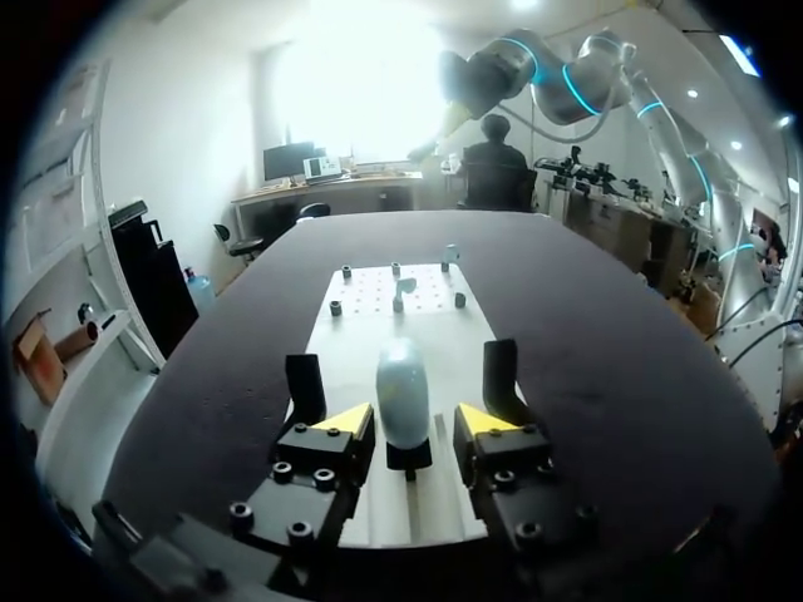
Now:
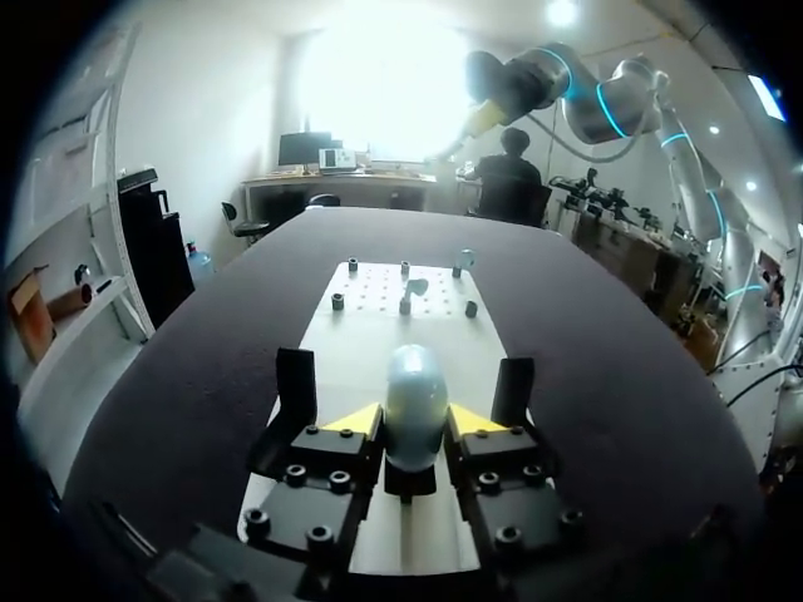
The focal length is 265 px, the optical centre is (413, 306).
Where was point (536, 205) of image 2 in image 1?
[523, 189]
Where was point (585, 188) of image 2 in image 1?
[570, 167]
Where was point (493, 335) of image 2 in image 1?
[483, 323]
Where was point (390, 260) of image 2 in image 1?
[381, 262]
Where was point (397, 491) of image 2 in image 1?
[400, 466]
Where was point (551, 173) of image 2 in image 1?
[535, 155]
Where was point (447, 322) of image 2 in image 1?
[438, 315]
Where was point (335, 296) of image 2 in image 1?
[333, 303]
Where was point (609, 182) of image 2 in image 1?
[593, 158]
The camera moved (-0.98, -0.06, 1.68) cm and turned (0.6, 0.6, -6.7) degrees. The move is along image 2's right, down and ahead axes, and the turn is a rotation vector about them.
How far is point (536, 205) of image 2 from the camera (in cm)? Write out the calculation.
Same point in image 1: (523, 189)
Lens distortion: too large to triangulate
Estimated depth ≈ 142.5 cm
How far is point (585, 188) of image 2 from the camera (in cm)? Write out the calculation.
Same point in image 1: (570, 167)
Lens distortion: too large to triangulate
Estimated depth ≈ 159.7 cm
